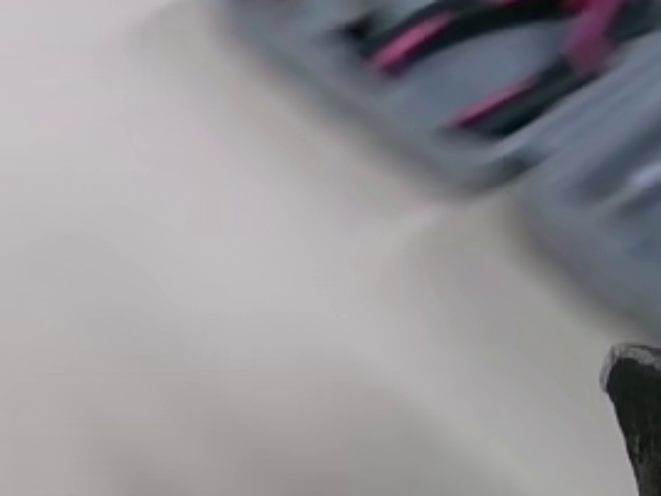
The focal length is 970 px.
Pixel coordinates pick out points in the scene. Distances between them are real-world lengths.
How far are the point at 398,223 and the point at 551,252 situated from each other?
0.042 meters

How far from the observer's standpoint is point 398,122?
0.968 ft

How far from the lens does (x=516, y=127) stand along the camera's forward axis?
30.2cm

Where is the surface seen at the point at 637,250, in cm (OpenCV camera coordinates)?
(7.9, 0.1, 27.0)

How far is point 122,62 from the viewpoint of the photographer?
12.41 inches

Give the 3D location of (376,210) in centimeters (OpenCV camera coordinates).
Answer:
(1.2, -1.0, 28.5)

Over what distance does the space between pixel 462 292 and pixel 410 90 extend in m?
0.073

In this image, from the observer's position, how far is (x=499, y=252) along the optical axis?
0.280 m

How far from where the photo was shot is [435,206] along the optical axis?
28.9cm

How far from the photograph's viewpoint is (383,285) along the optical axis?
267mm

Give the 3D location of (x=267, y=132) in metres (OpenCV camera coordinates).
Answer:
(-0.020, -0.035, 0.301)

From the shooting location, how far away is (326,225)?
279mm

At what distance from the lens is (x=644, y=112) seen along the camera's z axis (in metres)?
0.304

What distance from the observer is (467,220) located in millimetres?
286
